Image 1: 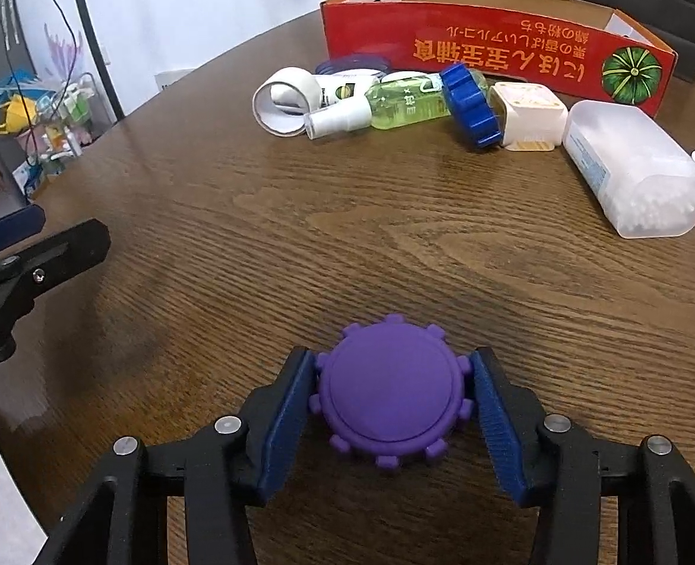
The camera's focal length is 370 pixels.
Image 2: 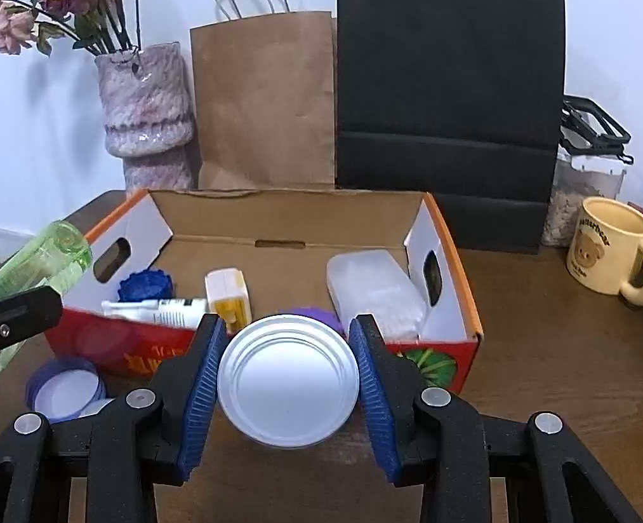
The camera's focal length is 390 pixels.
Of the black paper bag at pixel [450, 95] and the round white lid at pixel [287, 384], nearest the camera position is the round white lid.
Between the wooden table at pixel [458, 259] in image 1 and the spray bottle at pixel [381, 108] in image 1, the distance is 115 mm.
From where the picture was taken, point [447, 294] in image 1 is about 145 mm away.
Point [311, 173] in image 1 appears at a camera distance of 207 mm.
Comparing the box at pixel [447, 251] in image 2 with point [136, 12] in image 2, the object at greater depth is point [136, 12] in image 2.
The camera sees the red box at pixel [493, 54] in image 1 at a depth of 245 mm.
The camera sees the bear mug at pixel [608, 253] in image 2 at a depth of 324 mm.
